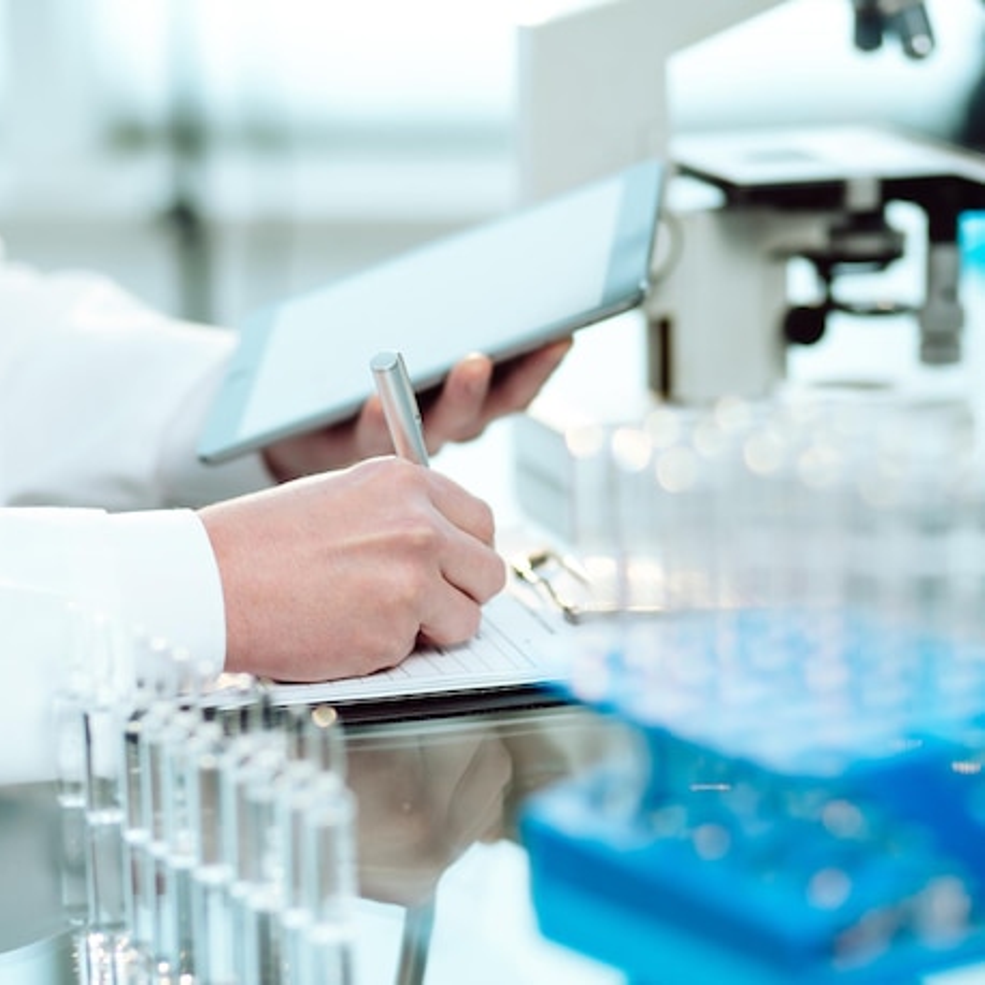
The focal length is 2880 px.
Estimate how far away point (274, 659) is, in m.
0.959
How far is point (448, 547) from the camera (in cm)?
97.6
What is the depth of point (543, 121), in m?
1.292
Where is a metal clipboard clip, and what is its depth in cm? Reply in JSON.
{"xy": [555, 583], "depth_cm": 106.7}
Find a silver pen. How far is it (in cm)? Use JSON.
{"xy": [401, 407], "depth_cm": 100.6}
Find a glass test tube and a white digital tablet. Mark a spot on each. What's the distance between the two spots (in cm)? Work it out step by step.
Glass test tube: pixel (140, 781), depth: about 82.8 cm
White digital tablet: pixel (439, 308), depth: about 115.4 cm
Offset across the image: about 18.6 cm
Depth offset = 115.4 - 82.8 = 32.6 cm
Distance = sqrt(offset across the image^2 + depth offset^2) = sqrt(18.6^2 + 32.6^2) = 37.5 cm
